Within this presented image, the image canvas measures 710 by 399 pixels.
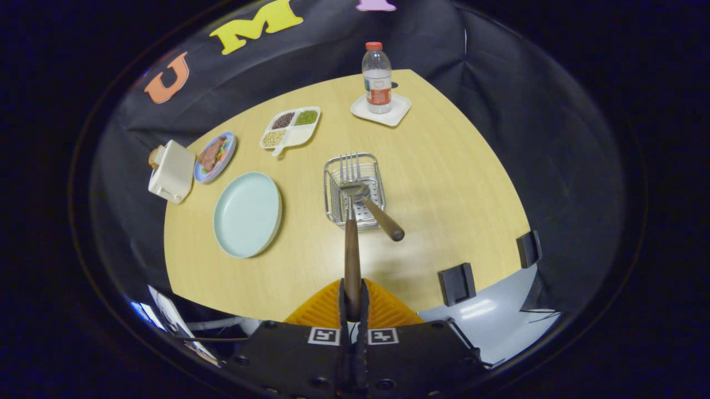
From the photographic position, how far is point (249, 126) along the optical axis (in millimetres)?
475

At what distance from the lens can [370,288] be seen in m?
0.114

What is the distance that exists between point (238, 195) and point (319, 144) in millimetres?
241

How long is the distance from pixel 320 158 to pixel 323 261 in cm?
24.2

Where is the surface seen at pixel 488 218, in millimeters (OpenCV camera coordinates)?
(243, 32, 271)

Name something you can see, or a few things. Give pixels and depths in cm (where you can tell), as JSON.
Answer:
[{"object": "pale plate", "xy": [248, 214], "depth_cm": 33.5}, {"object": "bottle", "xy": [377, 77], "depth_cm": 27.1}, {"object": "spoon", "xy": [377, 213]}, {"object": "wire holder", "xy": [355, 192]}, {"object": "fork", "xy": [351, 221]}, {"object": "desk", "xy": [444, 183], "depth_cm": 30.9}]

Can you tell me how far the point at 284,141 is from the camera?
0.390 m

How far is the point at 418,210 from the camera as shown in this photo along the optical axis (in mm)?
297

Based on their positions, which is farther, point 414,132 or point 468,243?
point 414,132

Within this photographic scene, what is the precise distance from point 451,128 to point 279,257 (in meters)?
0.497

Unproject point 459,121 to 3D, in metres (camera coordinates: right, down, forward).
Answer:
(0.254, -0.241, 0.358)

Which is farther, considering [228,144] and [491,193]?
[228,144]

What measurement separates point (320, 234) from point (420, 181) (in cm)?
21.1

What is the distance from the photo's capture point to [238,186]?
1.176ft

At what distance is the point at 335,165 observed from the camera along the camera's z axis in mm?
353

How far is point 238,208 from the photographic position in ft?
1.126

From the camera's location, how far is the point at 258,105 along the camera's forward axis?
0.534 m

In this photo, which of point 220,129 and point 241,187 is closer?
point 241,187
